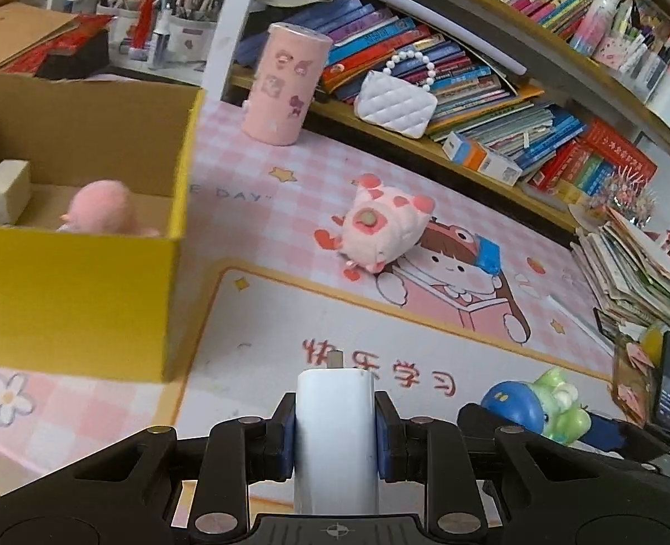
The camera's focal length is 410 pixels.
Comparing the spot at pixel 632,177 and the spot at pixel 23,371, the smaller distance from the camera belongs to the spot at pixel 23,371.
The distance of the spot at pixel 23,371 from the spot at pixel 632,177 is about 39.3 inches.
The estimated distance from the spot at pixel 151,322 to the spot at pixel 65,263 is 2.3 inches.
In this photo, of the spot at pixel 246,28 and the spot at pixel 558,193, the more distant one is the spot at pixel 558,193.
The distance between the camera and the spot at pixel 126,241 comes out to 6.5 inches.
